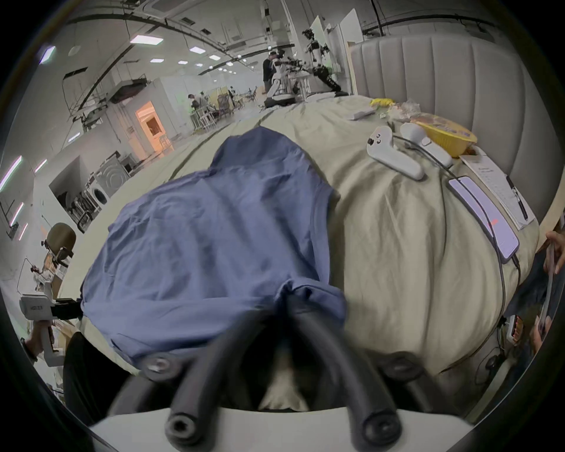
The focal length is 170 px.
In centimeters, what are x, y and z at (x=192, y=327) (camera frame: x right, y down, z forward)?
(-8.5, 9.5, 12.4)

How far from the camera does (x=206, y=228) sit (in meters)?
0.236

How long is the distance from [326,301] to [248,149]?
351mm

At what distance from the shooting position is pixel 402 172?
213 mm

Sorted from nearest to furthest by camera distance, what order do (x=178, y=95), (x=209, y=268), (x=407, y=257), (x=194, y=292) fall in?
(x=407, y=257)
(x=194, y=292)
(x=209, y=268)
(x=178, y=95)

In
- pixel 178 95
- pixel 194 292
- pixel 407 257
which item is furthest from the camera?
pixel 178 95

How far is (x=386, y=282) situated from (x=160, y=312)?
23.6cm

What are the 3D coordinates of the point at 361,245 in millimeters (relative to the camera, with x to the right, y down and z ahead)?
(80, 20, 159)

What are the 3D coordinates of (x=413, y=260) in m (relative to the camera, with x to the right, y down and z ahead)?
(0.128, 0.034, 0.129)

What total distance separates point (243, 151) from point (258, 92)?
6783mm

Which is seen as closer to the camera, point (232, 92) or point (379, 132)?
point (379, 132)

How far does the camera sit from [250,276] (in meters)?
0.157

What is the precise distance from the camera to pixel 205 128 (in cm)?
447.7

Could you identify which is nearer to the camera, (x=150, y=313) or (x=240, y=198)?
(x=150, y=313)

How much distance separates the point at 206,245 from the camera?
0.213 meters

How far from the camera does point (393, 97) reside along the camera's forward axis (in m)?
0.473

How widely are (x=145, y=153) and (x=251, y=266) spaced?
8265 mm

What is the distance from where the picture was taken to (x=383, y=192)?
0.648ft

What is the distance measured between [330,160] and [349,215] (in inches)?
5.55

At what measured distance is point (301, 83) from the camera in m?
3.206

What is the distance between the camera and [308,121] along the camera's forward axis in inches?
18.96

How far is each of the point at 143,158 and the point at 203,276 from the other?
8.162 meters

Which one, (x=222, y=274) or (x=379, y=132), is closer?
(x=222, y=274)
